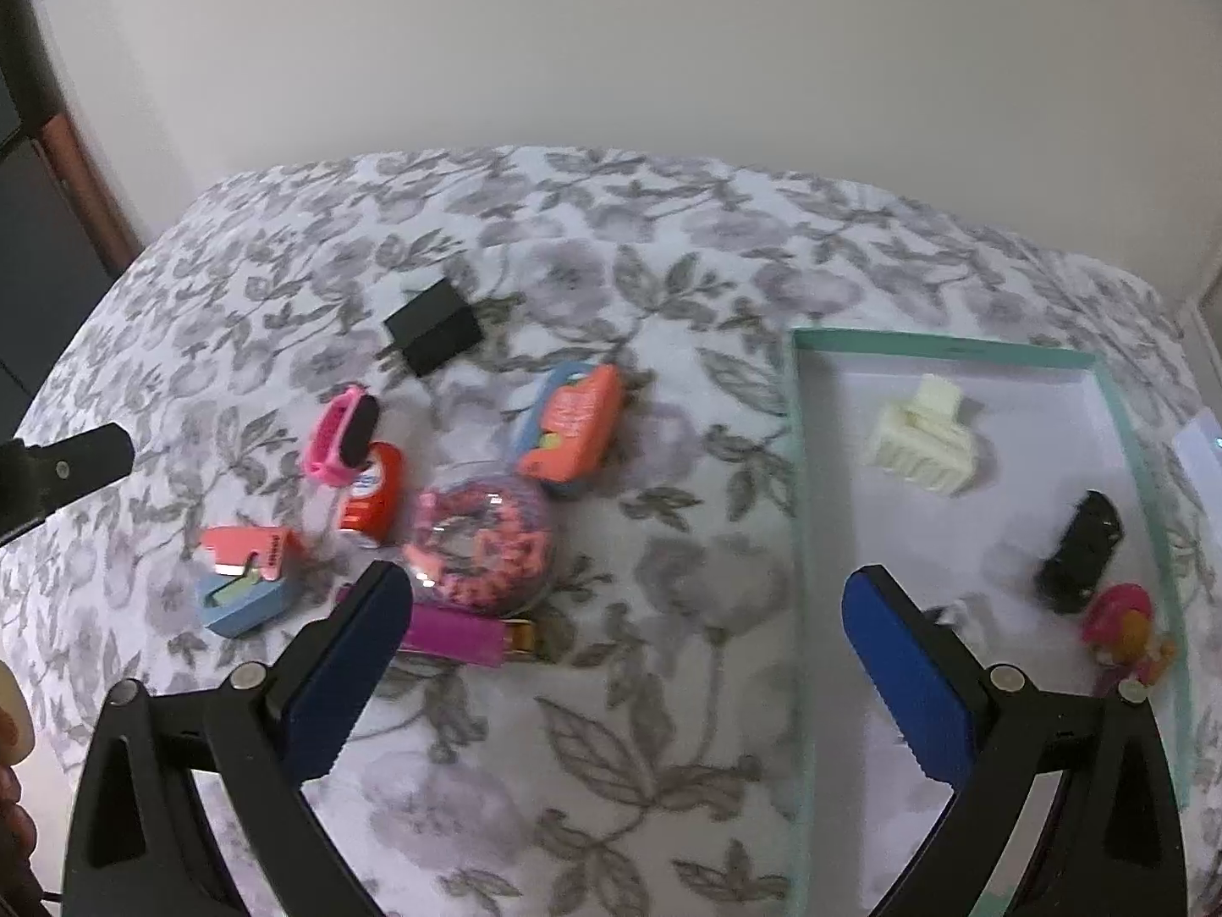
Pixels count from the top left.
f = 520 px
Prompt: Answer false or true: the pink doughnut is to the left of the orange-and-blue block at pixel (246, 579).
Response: False.

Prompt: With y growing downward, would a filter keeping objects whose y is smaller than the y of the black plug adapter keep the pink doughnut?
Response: No.

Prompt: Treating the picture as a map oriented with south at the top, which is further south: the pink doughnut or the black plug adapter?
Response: The black plug adapter.

